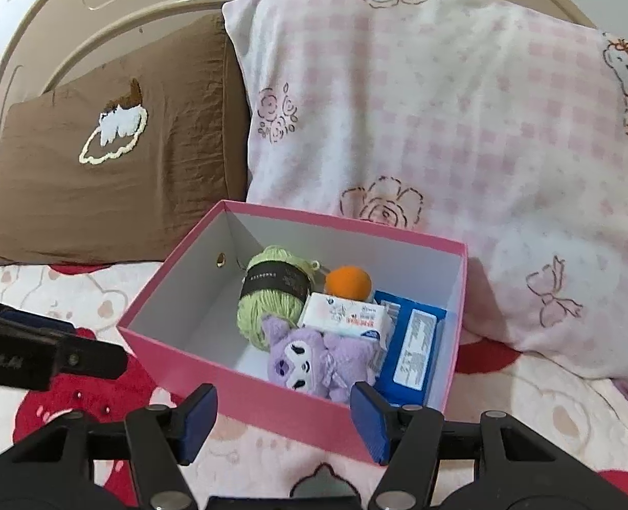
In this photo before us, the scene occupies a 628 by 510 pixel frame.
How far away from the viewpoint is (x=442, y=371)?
0.996ft

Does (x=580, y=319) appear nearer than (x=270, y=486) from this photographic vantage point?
No

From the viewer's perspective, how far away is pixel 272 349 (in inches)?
14.04

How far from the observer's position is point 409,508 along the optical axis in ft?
0.169

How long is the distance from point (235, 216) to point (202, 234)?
5.0 centimetres

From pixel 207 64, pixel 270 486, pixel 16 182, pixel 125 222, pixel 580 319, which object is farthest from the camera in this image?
pixel 16 182

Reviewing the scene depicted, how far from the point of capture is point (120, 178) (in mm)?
493

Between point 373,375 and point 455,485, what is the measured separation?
0.131 m

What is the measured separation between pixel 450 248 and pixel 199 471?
1.090ft

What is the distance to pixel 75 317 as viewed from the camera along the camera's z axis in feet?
1.509

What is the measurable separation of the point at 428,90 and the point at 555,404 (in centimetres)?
35.3

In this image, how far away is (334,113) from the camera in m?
0.401

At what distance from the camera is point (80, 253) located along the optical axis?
52.5 cm

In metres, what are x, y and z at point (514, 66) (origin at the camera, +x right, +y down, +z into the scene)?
(0.203, -0.195, 0.313)

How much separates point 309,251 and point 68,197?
15.91 inches

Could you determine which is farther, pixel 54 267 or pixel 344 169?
pixel 54 267

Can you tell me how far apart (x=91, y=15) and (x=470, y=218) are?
70.8cm

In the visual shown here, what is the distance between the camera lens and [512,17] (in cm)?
30.5

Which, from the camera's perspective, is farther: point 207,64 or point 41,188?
point 41,188

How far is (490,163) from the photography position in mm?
358

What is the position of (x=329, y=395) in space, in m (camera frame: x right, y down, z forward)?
(0.016, 0.131, 0.341)

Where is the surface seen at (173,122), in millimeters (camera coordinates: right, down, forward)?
(-182, -181, 463)

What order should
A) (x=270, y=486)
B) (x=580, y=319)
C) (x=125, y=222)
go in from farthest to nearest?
(x=125, y=222) → (x=580, y=319) → (x=270, y=486)
